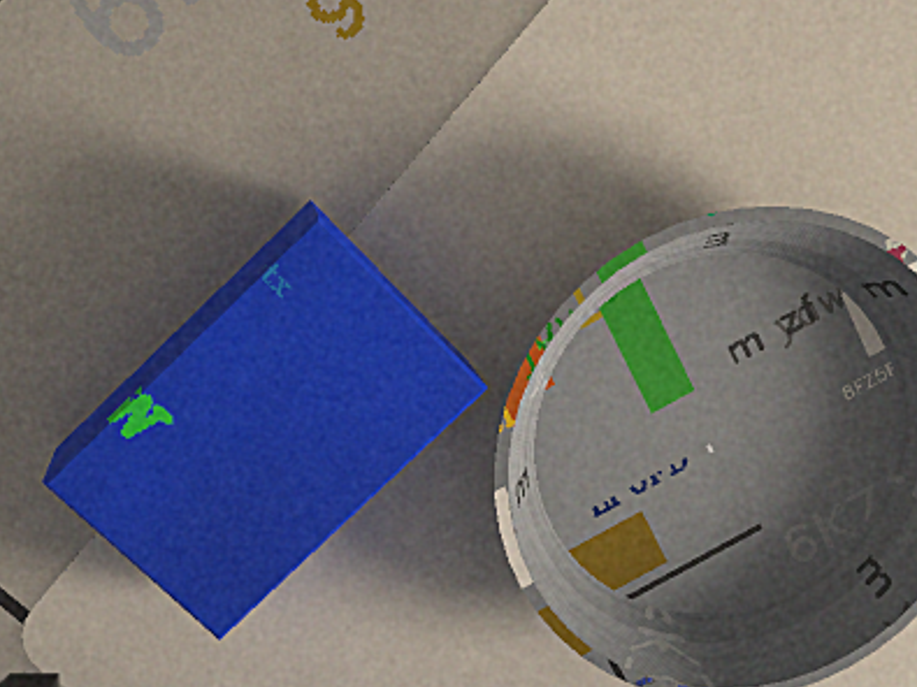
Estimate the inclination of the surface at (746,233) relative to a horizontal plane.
61°.
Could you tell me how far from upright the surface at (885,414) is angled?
89°.
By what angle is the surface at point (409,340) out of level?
0°.
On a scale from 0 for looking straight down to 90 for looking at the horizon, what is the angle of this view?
17°.
